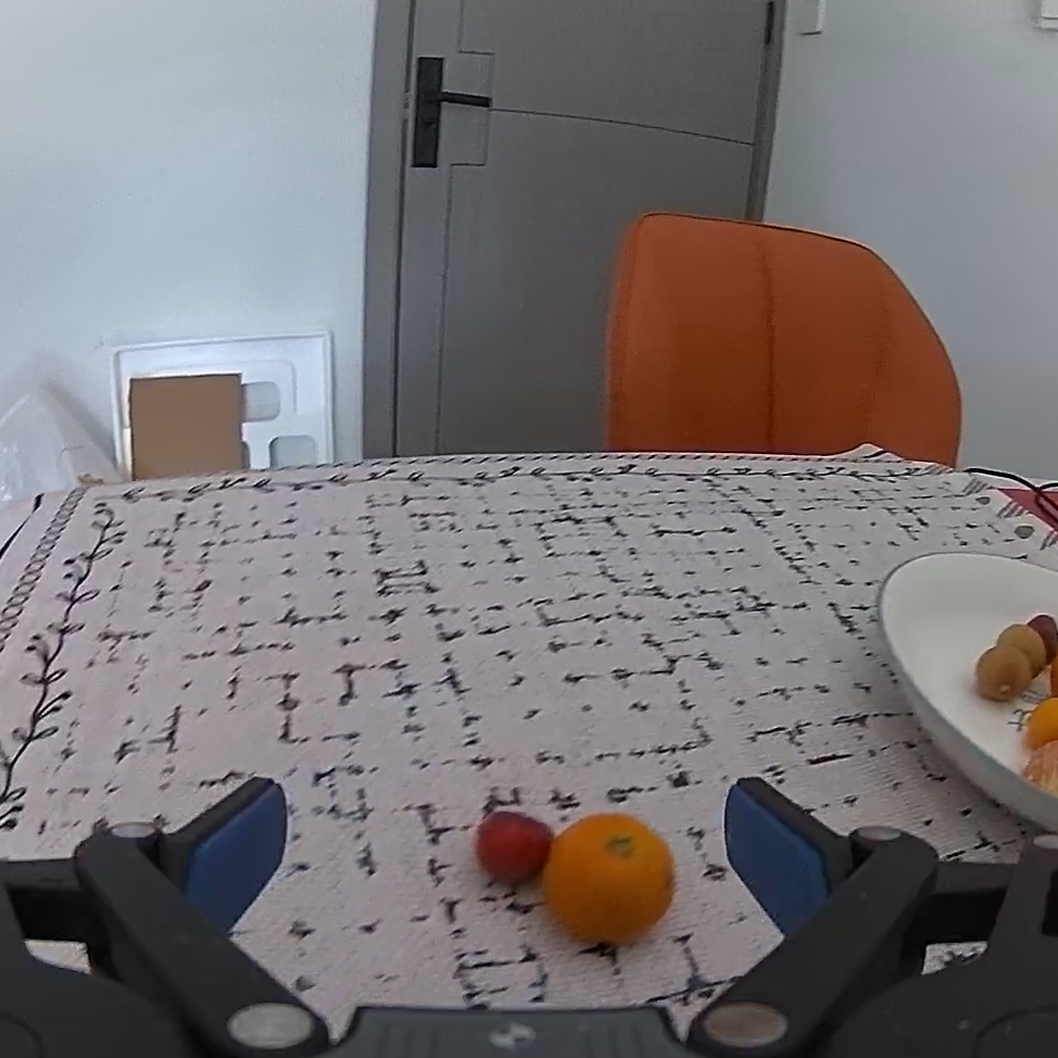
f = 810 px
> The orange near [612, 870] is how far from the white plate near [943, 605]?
9.6 inches
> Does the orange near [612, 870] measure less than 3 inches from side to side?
Yes
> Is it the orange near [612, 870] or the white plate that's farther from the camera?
The white plate
